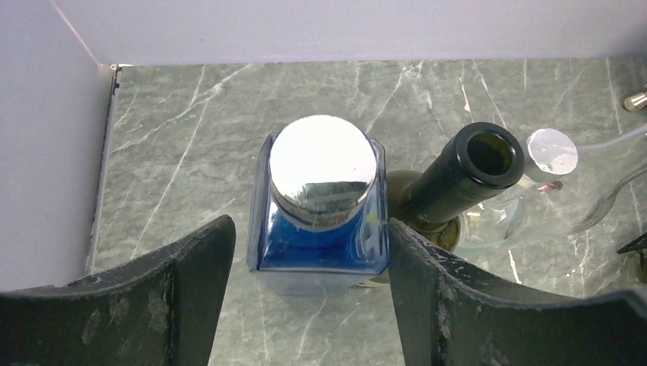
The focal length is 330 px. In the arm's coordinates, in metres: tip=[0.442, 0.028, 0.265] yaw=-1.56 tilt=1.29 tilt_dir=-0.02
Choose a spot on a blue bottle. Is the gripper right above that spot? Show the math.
Blue bottle: pixel (317, 245)
Spot straight below the gripper: (309, 223)
Gap right in the picture ≈ 0.002 m
Gap up in the picture ≈ -0.014 m
Picture right, in the arm's axes = (cos(yaw), sin(yaw)) = (cos(-1.56), sin(-1.56)) = (0.011, -1.000)
Picture up, in the arm's axes = (-sin(yaw), cos(yaw)) = (1.000, 0.011)
Move = gap right * picture right + gap up * picture up = 0.002 * (0.011, -1.000) + (-0.014) * (1.000, 0.011) = (-0.014, -0.002) m
New position = tip + move = (0.442, 0.028) + (-0.014, -0.002) = (0.428, 0.026) m
Distance to move = sqrt((-0.014)^2 + (-0.002)^2) = 0.014 m
Lined up (within 0.02 m)? 0.014 < 0.02, so yes
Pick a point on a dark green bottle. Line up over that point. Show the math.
Dark green bottle: pixel (474, 169)
Spot straight below the gripper: (309, 223)
Gap right in the picture ≈ 0.062 m
Gap up in the picture ≈ 0.013 m
Picture right, in the arm's axes = (cos(yaw), sin(yaw)) = (cos(-1.56), sin(-1.56)) = (0.011, -1.000)
Picture up, in the arm's axes = (-sin(yaw), cos(yaw)) = (1.000, 0.011)
Move = gap right * picture right + gap up * picture up = 0.062 * (0.011, -1.000) + 0.013 * (1.000, 0.011) = (0.014, -0.062) m
New position = tip + move = (0.442, 0.028) + (0.014, -0.062) = (0.456, -0.034) m
Distance to move = sqrt(0.014^2 + (-0.062)^2) = 0.064 m
Lined up already (within 0.02 m)? 0.064 >= 0.02, so no
